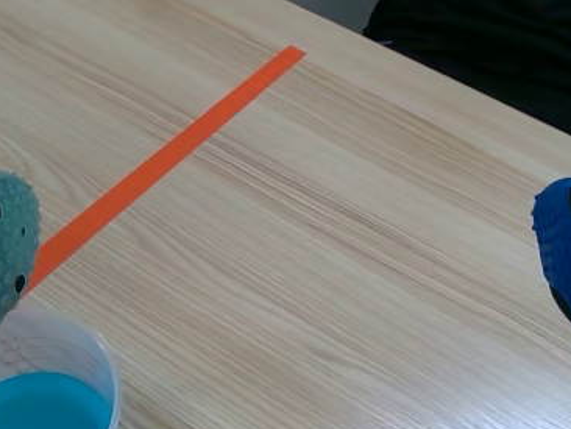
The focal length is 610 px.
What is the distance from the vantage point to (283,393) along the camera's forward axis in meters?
0.37

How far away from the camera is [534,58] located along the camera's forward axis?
755 mm

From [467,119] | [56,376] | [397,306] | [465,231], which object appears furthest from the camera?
[467,119]

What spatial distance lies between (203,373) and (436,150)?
0.27m

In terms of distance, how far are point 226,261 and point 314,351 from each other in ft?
0.28

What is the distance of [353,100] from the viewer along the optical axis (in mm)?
538

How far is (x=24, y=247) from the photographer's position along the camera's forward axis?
112 mm

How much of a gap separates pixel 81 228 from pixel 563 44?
0.63 metres

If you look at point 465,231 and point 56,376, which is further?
point 465,231

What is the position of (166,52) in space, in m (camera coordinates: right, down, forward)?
(-0.106, -0.145, 0.549)

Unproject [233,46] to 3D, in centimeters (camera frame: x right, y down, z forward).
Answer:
(-4.8, -15.6, 56.6)

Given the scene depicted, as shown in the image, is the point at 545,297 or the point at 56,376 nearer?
the point at 56,376

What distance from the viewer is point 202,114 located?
505mm

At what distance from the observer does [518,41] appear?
0.74 m

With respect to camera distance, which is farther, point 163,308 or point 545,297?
point 545,297

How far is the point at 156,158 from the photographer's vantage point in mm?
469

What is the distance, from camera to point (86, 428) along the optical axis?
314 millimetres

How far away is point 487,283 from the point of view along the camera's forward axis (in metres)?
0.43

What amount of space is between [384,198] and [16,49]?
335mm

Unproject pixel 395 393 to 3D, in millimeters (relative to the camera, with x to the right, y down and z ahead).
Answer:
(67, 109, 372)

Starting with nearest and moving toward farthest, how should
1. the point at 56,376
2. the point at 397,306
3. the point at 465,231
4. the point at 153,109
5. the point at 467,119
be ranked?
the point at 56,376, the point at 397,306, the point at 465,231, the point at 153,109, the point at 467,119

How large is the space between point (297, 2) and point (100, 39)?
2.077 ft

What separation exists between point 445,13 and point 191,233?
1.695ft
